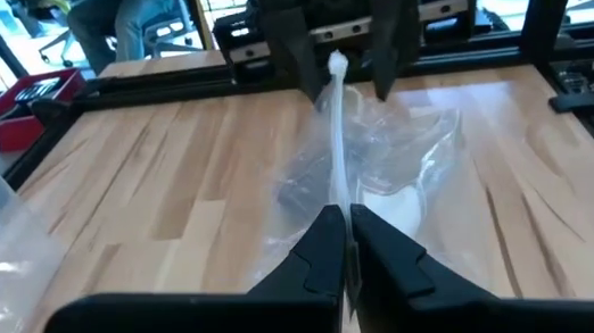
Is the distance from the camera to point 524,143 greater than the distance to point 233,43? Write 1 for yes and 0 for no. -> 1
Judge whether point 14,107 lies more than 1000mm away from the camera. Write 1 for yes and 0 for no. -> 1
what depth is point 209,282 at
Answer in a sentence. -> The range from the camera to point 209,282 is 350mm.
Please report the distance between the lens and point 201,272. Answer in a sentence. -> The depth of point 201,272 is 360mm.
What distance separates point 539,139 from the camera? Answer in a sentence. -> The estimated depth of point 539,139 from the camera is 407mm.
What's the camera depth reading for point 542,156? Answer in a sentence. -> The z-distance from the camera to point 542,156 is 388mm.
